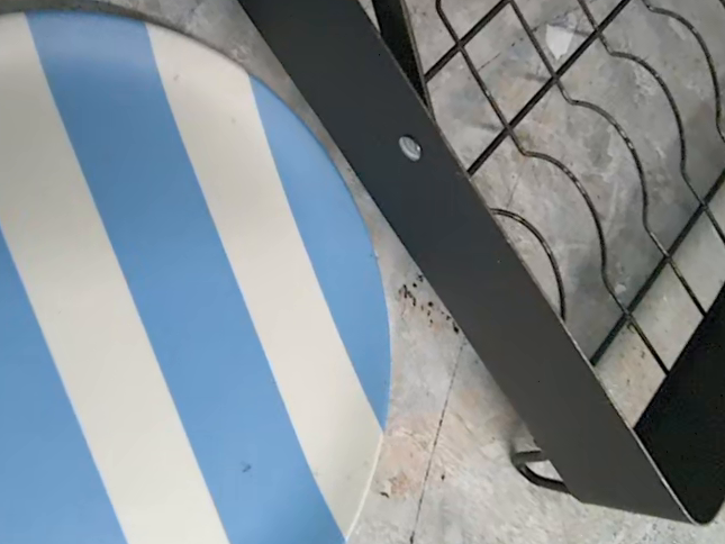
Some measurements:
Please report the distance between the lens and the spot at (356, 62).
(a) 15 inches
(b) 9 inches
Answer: b
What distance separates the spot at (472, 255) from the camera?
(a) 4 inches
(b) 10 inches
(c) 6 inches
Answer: b
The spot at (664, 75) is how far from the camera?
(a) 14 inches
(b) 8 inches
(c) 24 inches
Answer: a
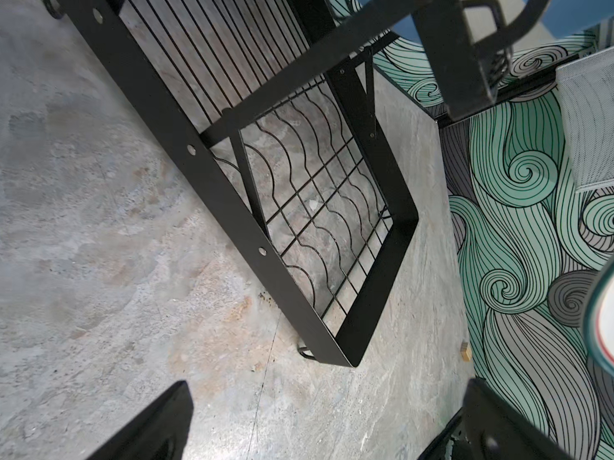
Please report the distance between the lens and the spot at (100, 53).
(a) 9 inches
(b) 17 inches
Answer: a
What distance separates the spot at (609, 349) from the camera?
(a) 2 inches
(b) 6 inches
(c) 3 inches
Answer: b
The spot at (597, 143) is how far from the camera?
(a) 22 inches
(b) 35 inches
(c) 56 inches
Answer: a
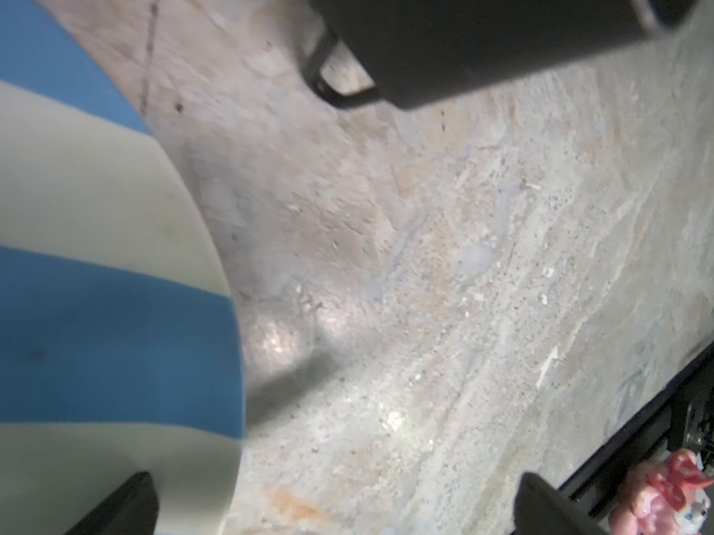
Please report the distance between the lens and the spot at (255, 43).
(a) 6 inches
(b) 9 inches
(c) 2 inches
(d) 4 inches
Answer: d
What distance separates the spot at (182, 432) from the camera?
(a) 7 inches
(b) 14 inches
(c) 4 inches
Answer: c
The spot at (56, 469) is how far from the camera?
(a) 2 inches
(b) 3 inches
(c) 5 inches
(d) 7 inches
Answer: b
